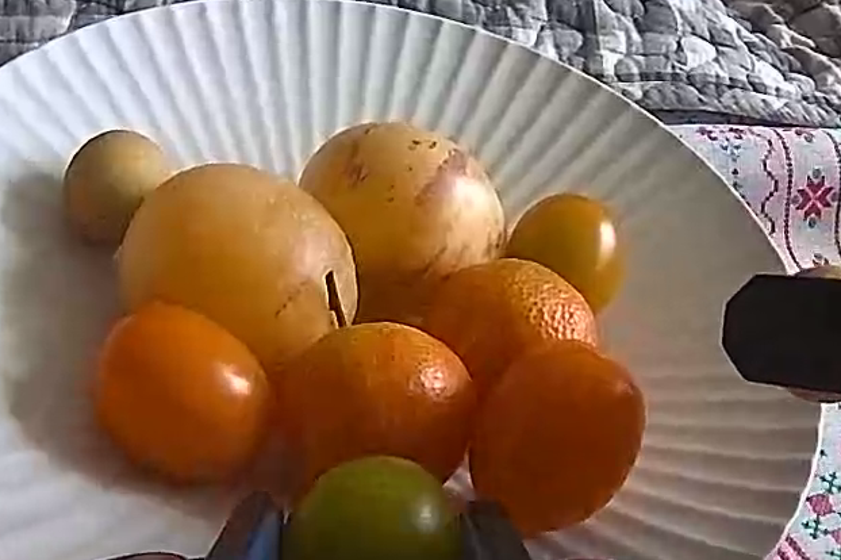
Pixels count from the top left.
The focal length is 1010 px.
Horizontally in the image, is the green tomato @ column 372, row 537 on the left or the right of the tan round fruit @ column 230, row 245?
Right

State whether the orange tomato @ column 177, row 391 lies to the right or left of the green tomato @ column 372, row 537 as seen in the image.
Left

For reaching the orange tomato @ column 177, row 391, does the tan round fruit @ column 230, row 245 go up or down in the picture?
Down

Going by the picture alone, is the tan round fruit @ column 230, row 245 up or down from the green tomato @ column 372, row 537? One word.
Up

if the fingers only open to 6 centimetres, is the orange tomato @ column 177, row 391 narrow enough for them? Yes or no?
Yes

